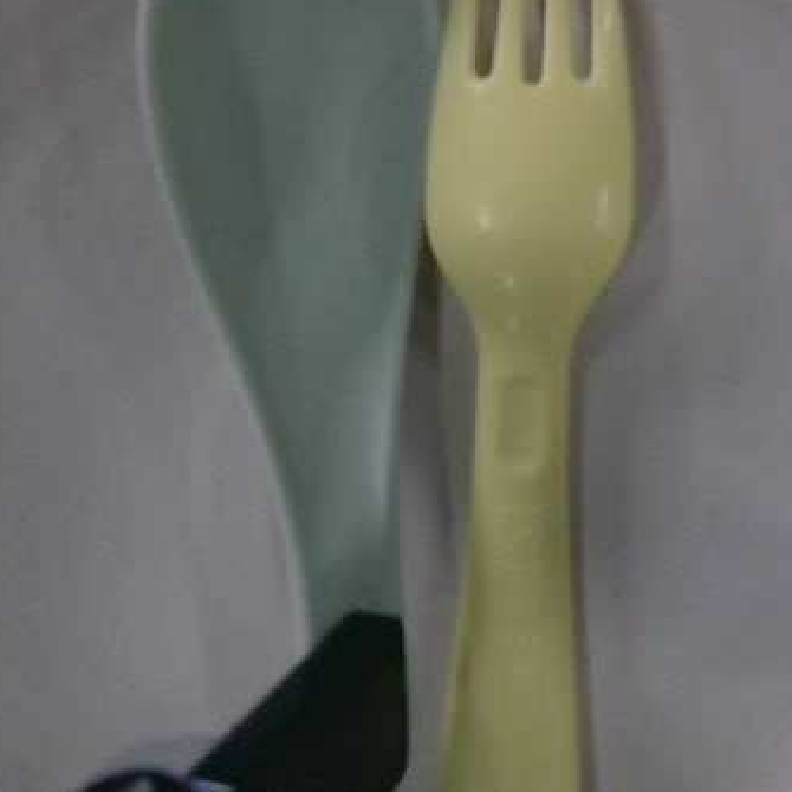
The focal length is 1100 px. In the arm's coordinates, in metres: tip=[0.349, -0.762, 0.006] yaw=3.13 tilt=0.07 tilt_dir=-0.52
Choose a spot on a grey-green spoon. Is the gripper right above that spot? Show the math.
Grey-green spoon: pixel (289, 15)
Where the gripper would land: (599, 637)
Offset right in the image ≈ -0.039 m
Offset up in the image ≈ 0.090 m
Image right, in the arm's axes = (cos(yaw), sin(yaw)) = (cos(3.13), sin(3.13)) = (-1.000, 0.012)
Image up, in the arm's axes = (-sin(yaw), cos(yaw)) = (-0.012, -1.000)
Move = offset right × image right + offset up × image up = -0.039 × (-1.000, 0.012) + 0.090 × (-0.012, -1.000) = (0.038, -0.090) m
Goal = tip + move = (0.349, -0.762) + (0.038, -0.090) = (0.387, -0.852) m
Distance to move = √(0.038² + (-0.090)²) = 0.098 m
Lined up (within 0.02 m)? 0.098 ≥ 0.02, so no
